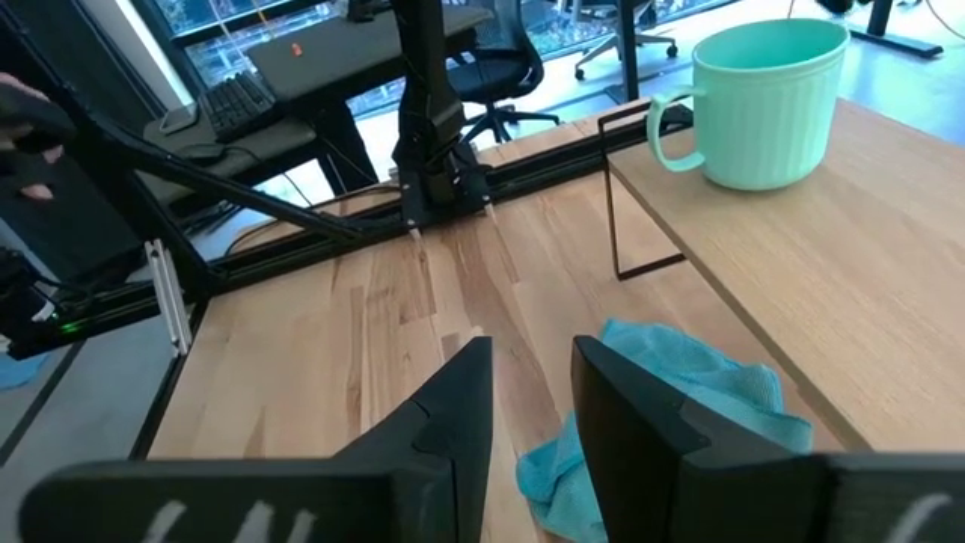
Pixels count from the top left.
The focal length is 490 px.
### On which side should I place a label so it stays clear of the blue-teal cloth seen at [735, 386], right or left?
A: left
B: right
A

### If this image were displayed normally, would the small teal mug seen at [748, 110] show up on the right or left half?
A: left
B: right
B

